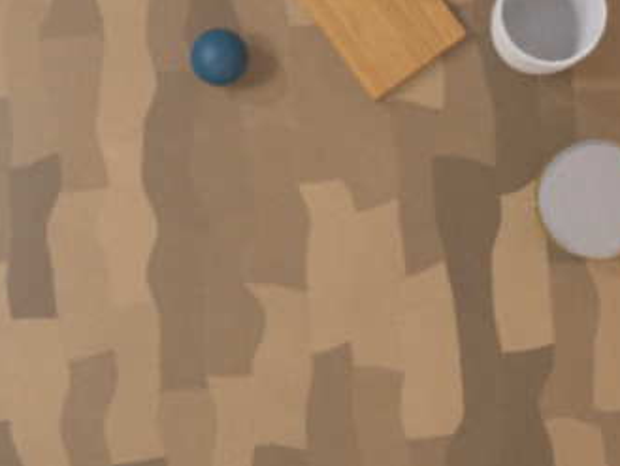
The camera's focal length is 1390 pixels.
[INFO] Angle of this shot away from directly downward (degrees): 2
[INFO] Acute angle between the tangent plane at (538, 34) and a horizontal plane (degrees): 0
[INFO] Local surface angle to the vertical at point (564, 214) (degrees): 90
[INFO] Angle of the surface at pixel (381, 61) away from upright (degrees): 90
